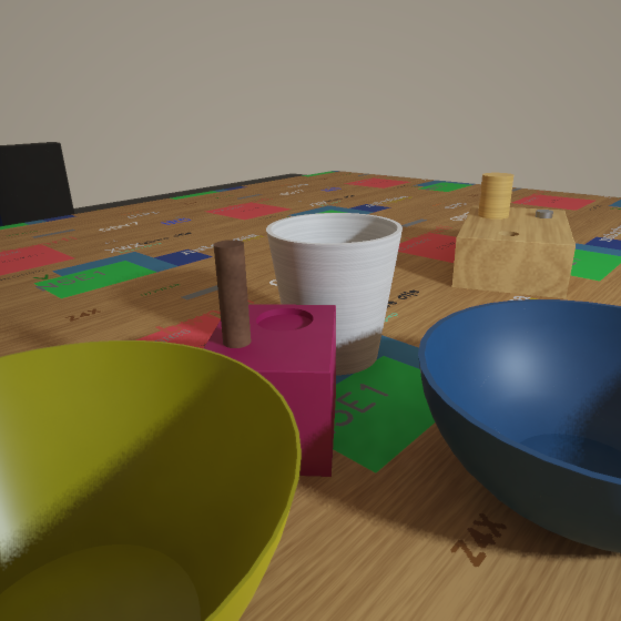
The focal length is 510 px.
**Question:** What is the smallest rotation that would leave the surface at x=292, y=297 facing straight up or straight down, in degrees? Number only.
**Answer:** 82

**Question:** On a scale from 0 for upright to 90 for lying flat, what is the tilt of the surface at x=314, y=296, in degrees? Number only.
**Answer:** 8

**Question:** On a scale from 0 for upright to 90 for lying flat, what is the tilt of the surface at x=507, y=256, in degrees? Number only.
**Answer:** 0

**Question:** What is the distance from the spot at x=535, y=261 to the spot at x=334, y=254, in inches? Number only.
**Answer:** 9.9

